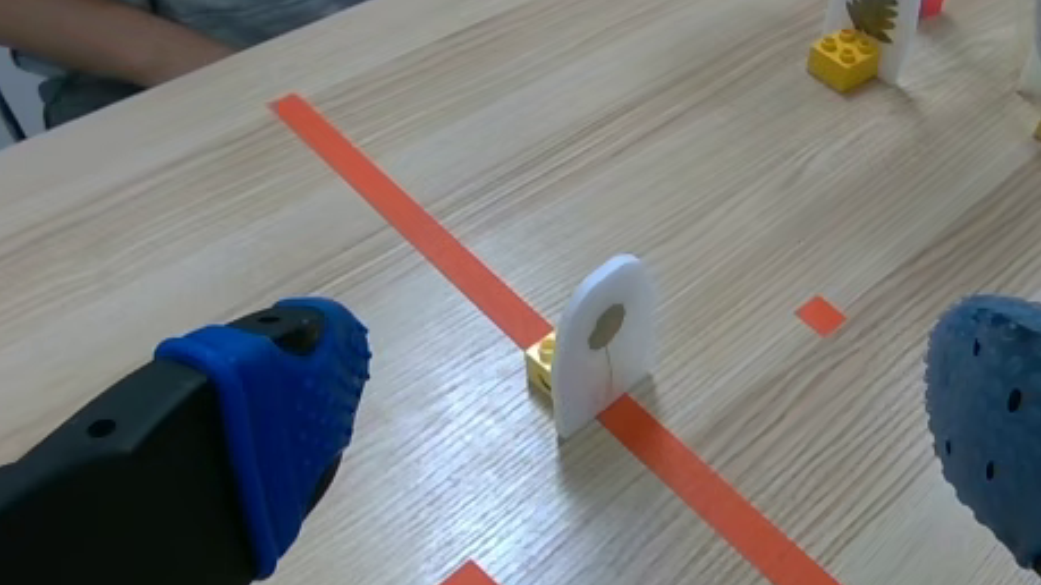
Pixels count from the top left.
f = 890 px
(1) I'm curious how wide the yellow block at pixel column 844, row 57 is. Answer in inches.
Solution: about 1.6 in
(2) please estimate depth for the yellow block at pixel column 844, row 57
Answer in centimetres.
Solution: about 56.1 cm
